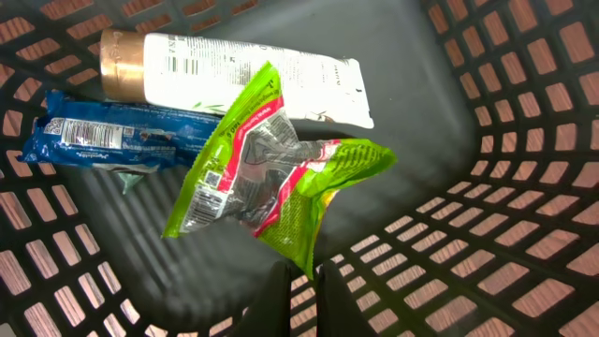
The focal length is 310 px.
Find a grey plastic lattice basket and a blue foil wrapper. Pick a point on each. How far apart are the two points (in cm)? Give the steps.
Grey plastic lattice basket: at (524, 140), depth ≈ 25.6 cm
Blue foil wrapper: at (113, 140), depth ≈ 21.2 cm
Gap across the image ≈ 32.2 cm
Depth gap = 25.6 − 21.2 = 4.4 cm
Distance = √(gap across the image² + depth gap²) = √(32.2² + 4.4²) = 32.5 cm
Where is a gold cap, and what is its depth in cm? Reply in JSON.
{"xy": [123, 65], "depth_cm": 19.7}
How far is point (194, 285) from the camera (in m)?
0.274
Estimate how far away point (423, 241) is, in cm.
23.8
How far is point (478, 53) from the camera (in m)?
0.263
